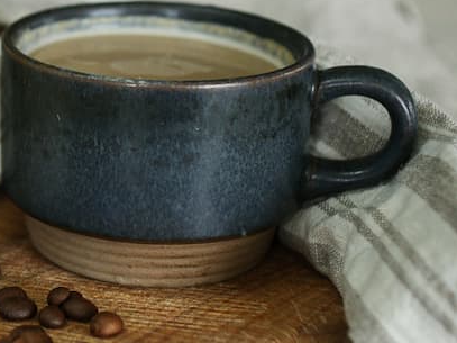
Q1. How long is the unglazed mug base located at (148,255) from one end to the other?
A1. 7.0 cm

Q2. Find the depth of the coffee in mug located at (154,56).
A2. 67.1 cm

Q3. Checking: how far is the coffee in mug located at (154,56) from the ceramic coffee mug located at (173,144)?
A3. 6.5 cm

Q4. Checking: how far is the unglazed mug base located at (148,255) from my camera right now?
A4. 62.7 cm

